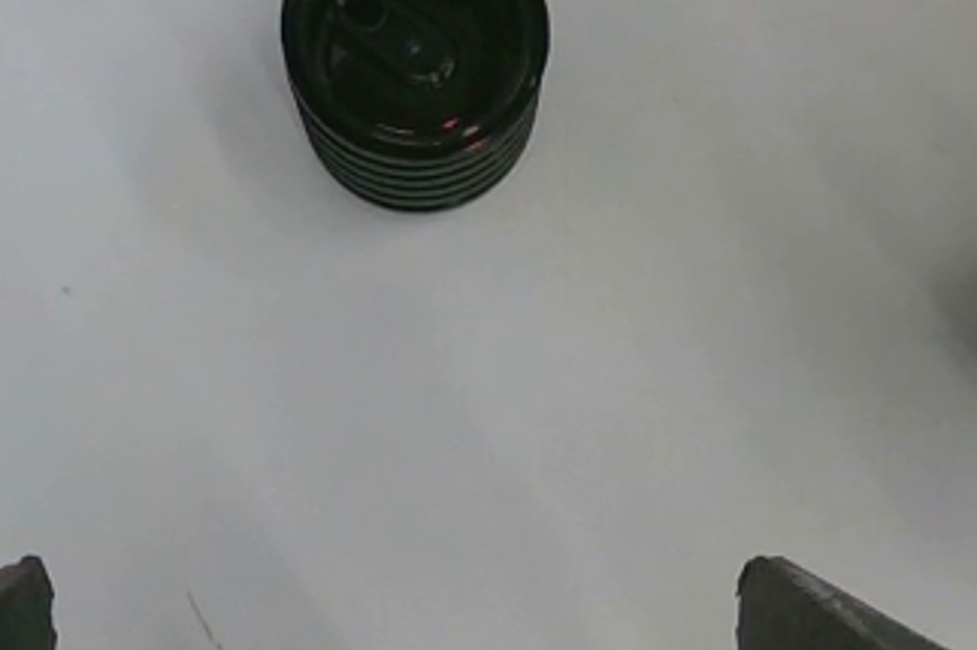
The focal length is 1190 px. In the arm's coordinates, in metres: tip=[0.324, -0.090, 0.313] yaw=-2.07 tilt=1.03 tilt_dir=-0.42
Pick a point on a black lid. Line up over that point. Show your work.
Black lid: pixel (415, 7)
Spot straight below the gripper: (505, 602)
Error right in the picture ≈ -0.022 m
Error up in the picture ≈ 0.197 m
Picture right, in the arm's axes = (cos(yaw), sin(yaw)) = (cos(-2.07), sin(-2.07)) = (-0.479, -0.878)
Picture up, in the arm's axes = (-sin(yaw), cos(yaw)) = (0.878, -0.479)
Move = error right × picture right + error up × picture up = -0.022 × (-0.479, -0.878) + 0.197 × (0.878, -0.479) = (0.184, -0.075) m
Goal = tip + move = (0.324, -0.090) + (0.184, -0.075) = (0.508, -0.165) m
Distance to move = √(0.184² + (-0.075)²) = 0.199 m
Already lined up (within 0.02 m)? 0.199 ≥ 0.02, so no
